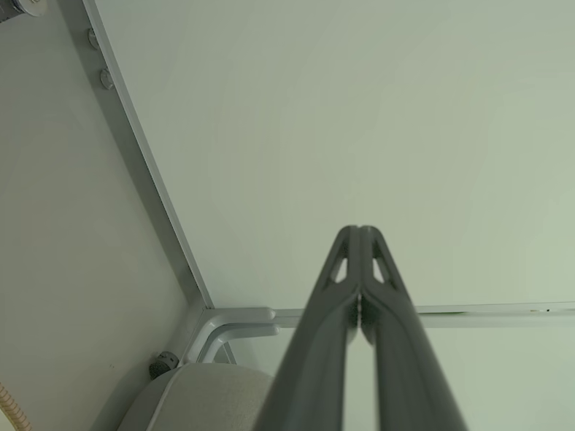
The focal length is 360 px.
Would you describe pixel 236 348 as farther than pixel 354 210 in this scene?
Yes

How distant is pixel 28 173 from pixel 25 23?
0.244 m

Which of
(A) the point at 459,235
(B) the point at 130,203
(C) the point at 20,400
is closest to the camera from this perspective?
(C) the point at 20,400

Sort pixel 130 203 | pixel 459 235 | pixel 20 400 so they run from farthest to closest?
1. pixel 130 203
2. pixel 459 235
3. pixel 20 400

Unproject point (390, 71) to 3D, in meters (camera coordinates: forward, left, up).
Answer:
(0.597, -0.175, 0.244)

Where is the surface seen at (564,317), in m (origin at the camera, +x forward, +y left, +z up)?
(0.722, -0.652, -0.239)

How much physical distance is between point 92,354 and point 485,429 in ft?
3.521

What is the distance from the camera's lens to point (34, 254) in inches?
23.94

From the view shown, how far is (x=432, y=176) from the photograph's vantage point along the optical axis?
2.165 ft

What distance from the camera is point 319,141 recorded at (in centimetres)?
69.0

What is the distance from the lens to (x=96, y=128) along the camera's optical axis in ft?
2.545

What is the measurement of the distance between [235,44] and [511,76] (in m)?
0.468

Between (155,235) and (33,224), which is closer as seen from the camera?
(33,224)

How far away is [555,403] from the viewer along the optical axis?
2.805 ft

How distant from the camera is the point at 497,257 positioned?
0.703 meters

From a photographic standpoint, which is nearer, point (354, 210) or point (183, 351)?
point (354, 210)

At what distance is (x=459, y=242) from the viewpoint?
0.708m

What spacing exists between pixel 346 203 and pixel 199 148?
1.019ft

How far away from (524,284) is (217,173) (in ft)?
2.341

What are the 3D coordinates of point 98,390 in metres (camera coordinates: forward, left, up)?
(0.681, 0.346, -0.324)

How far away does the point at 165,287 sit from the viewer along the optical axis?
3.008 feet

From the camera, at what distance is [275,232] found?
2.631 ft

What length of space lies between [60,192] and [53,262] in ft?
0.401
